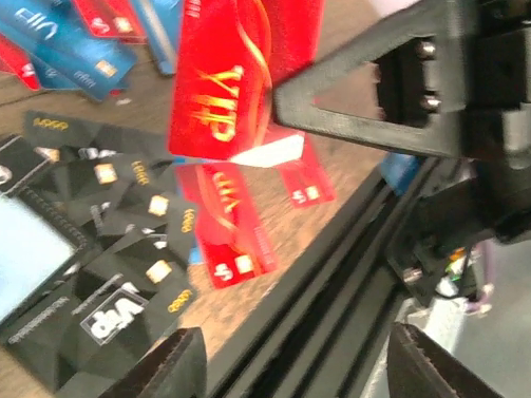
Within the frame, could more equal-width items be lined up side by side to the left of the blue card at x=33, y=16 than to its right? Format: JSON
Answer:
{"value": "no"}
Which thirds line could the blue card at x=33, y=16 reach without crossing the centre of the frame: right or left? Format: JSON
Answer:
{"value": "left"}
